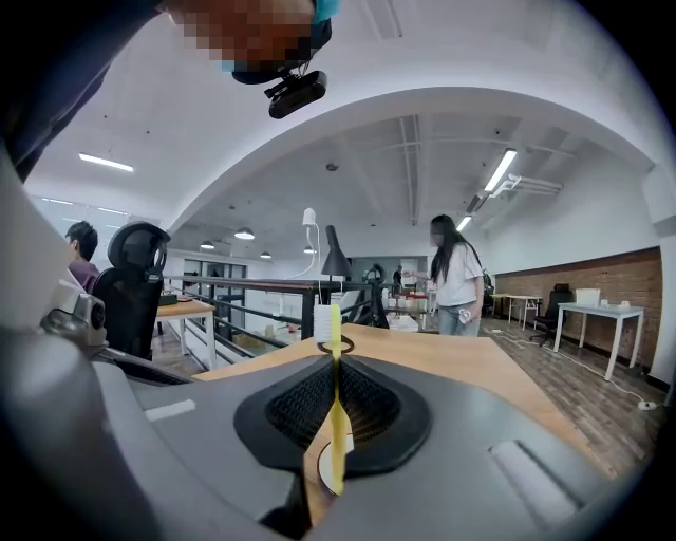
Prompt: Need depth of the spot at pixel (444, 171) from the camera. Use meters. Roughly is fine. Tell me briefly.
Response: In camera coordinates, the spot at pixel (444, 171) has a depth of 2.59 m.

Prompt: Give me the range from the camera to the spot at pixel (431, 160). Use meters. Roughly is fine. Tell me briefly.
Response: The depth of the spot at pixel (431, 160) is 2.36 m.

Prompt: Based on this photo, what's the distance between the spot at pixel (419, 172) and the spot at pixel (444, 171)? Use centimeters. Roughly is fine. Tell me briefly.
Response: distance from the spot at pixel (419, 172) to the spot at pixel (444, 171) is roughly 55 cm

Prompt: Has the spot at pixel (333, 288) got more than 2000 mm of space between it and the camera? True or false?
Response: false

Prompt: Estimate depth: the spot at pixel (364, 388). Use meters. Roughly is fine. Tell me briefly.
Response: From the lens, the spot at pixel (364, 388) is about 0.07 m away.

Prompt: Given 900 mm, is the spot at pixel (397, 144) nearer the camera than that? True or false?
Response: false

